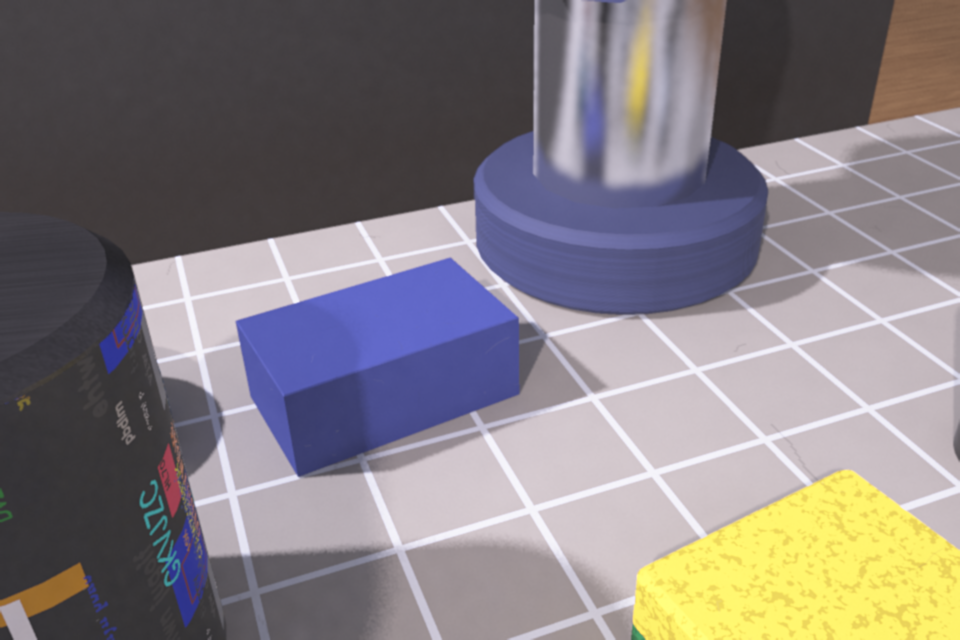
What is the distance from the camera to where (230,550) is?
0.260 metres

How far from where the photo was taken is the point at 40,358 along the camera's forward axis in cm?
15.2

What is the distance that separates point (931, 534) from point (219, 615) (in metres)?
0.173

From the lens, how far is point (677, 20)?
0.318 meters

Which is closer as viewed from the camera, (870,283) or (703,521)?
(703,521)

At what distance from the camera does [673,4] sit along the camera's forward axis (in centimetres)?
31.4

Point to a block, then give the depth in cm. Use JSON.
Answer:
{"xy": [378, 362], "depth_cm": 27.9}

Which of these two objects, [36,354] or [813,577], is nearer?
[36,354]

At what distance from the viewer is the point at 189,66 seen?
0.465 meters

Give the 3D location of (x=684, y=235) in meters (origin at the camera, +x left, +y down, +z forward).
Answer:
(-0.075, -0.031, 0.339)

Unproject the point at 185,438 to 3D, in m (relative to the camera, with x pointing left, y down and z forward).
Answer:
(0.096, 0.039, 0.301)

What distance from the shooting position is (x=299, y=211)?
526 millimetres

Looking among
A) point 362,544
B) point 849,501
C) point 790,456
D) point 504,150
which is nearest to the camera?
point 849,501

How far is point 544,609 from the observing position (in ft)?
0.788

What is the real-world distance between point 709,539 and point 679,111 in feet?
0.568

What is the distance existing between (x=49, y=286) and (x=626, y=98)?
22.2cm

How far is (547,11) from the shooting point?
33.4cm

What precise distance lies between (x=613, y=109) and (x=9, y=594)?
0.249m
